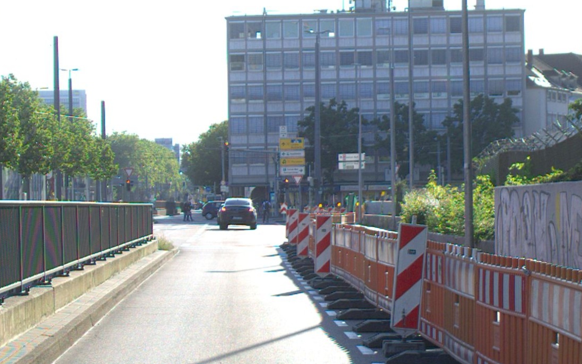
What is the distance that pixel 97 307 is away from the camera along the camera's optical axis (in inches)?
892

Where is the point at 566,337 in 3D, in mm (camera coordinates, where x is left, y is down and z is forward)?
(-1735, 975, 11486)

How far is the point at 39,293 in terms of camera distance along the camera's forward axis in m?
19.4

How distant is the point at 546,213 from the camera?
28.2 m

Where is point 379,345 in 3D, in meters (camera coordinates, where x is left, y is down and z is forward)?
(-0.91, 1.67, 18.63)

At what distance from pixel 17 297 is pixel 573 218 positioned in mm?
10493

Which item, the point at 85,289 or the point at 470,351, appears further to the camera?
the point at 85,289

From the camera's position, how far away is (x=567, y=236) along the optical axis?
26.2m

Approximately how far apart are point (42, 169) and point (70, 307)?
54.9 meters

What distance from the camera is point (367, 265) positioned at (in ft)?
96.9

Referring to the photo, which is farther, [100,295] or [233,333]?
[100,295]

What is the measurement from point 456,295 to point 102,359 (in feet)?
11.1

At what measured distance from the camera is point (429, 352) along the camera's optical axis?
1731cm

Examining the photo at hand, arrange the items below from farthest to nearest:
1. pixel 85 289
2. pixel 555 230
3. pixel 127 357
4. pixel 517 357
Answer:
pixel 555 230 > pixel 85 289 > pixel 127 357 > pixel 517 357

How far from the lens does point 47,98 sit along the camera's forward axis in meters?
76.3

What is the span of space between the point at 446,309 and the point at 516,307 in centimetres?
429

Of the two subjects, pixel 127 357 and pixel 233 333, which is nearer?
pixel 127 357

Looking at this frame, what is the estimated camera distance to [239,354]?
17729mm

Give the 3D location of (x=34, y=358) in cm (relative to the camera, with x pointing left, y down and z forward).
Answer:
(219, 149, 1543)

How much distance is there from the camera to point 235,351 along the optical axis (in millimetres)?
18052

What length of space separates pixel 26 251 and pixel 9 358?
3750mm

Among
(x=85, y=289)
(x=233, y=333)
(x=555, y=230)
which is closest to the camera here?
(x=233, y=333)

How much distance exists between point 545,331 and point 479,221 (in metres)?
25.6
